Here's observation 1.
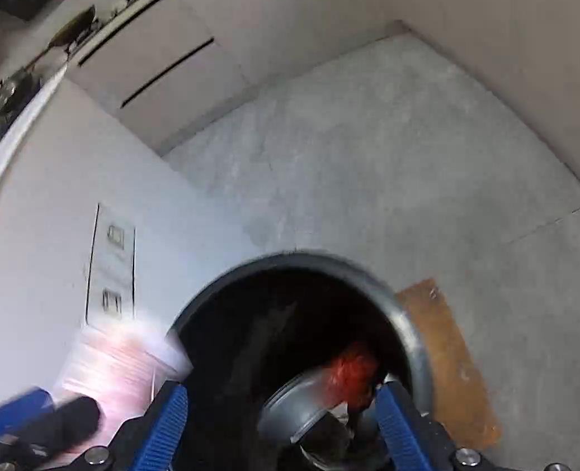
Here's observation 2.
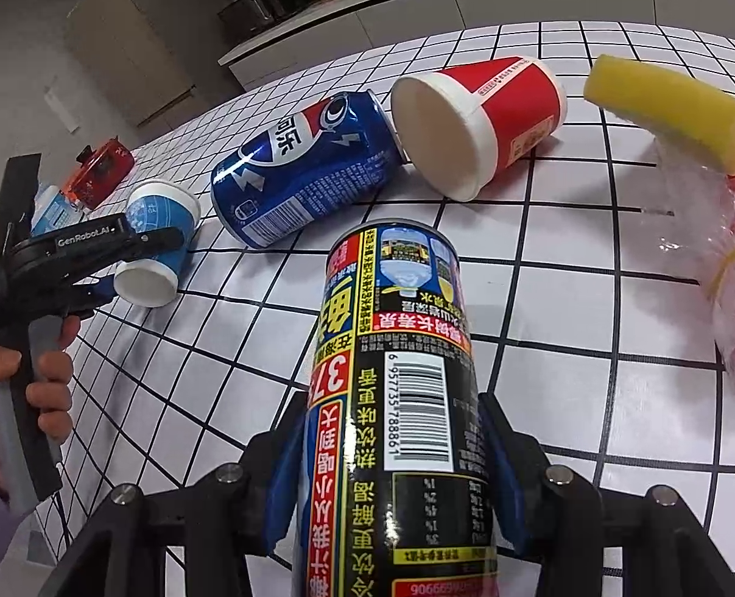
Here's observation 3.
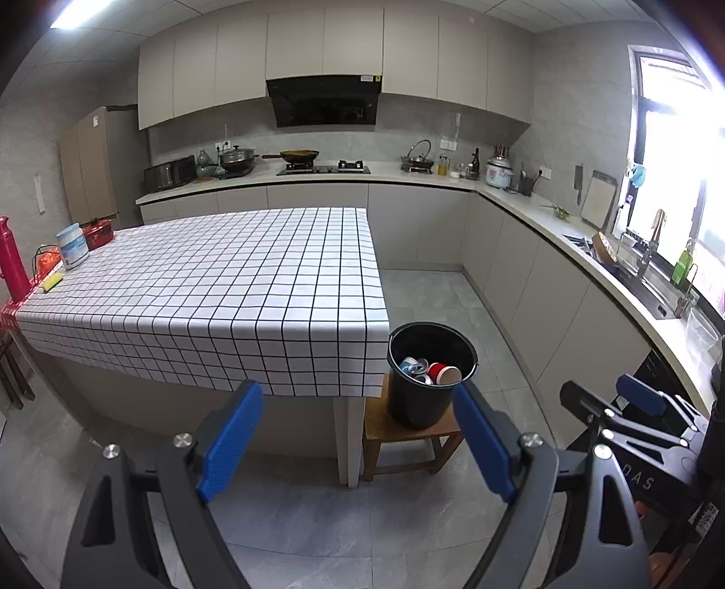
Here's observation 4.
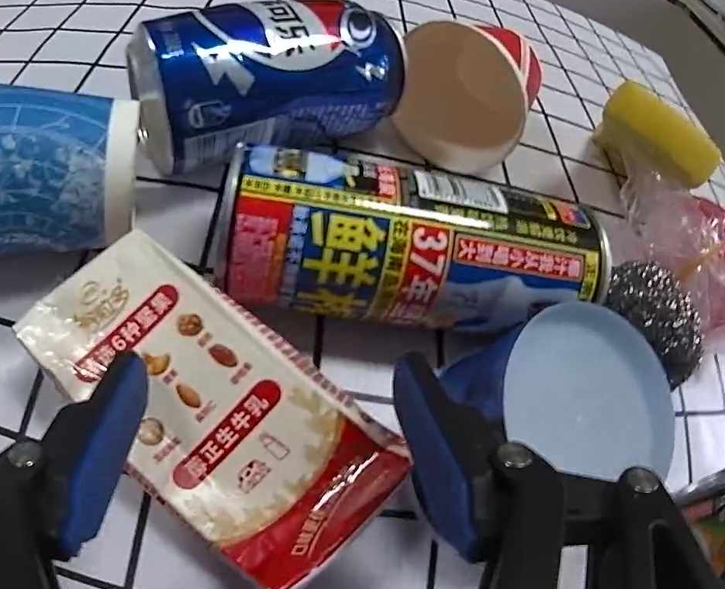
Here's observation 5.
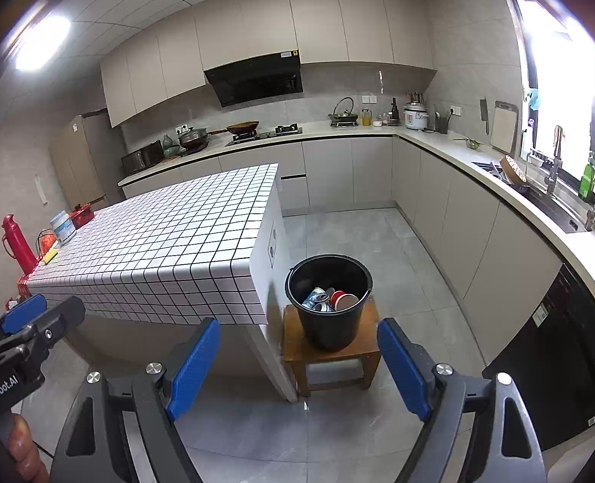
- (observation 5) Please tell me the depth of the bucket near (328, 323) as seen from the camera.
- about 59 cm
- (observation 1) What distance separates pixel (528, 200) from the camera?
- about 87 cm
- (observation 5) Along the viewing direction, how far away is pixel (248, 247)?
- about 48 cm
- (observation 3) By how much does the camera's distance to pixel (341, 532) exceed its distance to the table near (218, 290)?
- about 29 cm
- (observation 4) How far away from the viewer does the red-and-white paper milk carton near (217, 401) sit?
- about 11 cm
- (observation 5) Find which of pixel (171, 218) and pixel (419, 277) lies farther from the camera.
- pixel (419, 277)
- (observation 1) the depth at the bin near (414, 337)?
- about 21 cm
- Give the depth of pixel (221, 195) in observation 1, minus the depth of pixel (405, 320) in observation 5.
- 24 cm
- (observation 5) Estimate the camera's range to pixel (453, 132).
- about 167 cm
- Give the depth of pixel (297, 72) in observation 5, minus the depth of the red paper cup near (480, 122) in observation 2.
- 169 cm
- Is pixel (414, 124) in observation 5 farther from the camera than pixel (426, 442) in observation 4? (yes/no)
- yes
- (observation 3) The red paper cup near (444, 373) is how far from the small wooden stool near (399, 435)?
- about 24 cm
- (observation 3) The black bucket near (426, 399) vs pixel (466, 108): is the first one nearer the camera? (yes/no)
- yes
